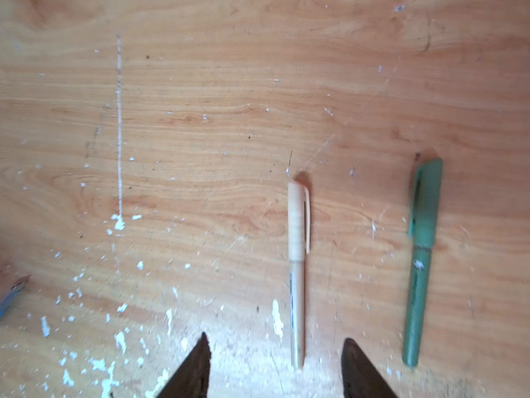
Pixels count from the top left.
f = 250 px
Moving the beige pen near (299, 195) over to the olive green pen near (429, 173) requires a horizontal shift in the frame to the right.
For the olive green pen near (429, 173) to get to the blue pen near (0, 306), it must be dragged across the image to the left.
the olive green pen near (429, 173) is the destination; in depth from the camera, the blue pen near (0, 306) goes closer
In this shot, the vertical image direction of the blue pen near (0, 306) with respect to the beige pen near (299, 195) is down.
